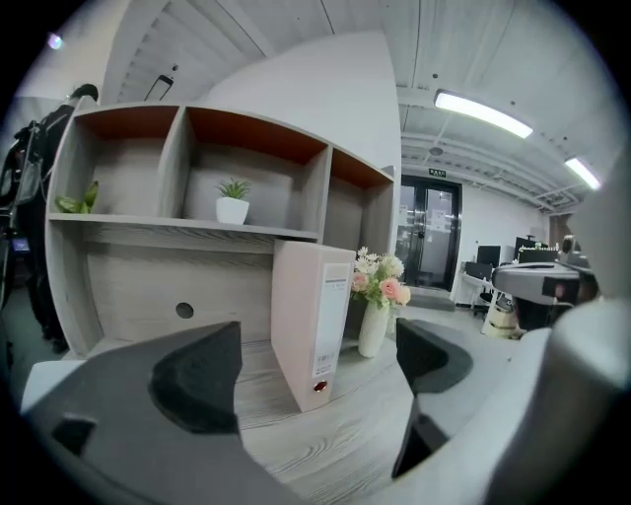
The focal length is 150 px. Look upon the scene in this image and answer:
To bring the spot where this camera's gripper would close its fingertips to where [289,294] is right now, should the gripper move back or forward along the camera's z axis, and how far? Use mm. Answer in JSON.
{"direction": "forward", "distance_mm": 153}

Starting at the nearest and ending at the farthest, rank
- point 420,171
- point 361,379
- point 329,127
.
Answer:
point 361,379 → point 329,127 → point 420,171

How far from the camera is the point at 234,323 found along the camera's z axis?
0.242 ft

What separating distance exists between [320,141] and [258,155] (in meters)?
0.173

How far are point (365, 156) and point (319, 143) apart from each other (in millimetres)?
391

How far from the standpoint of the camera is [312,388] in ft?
0.665

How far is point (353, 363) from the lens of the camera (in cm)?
35.3

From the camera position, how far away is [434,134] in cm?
150.5

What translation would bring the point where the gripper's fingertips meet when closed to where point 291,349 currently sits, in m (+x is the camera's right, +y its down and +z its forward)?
(-0.060, 0.136, 0.142)

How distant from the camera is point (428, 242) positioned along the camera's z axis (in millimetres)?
2683

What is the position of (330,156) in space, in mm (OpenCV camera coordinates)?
(28, -211, 298)

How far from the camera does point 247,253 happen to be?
0.364 m

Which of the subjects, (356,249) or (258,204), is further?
(356,249)

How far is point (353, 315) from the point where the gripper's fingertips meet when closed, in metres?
0.483

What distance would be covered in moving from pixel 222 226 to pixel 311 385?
306 mm

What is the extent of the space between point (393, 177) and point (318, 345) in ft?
1.657

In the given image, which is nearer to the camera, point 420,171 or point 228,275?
point 228,275

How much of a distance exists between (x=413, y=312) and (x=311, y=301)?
2784mm

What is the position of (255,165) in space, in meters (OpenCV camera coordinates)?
(-0.164, -0.225, 0.342)

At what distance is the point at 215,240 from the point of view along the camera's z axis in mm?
310

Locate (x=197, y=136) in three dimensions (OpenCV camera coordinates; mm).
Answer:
(-280, -266, 236)

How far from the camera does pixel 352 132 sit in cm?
58.4

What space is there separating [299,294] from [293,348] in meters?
0.114

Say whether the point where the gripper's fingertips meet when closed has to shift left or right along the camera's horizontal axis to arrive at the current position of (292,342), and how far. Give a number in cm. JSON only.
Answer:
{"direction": "left", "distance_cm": 5.6}

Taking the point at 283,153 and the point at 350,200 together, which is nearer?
the point at 283,153

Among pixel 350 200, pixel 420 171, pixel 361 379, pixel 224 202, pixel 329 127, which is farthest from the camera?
pixel 420 171

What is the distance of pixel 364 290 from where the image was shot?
1.063ft
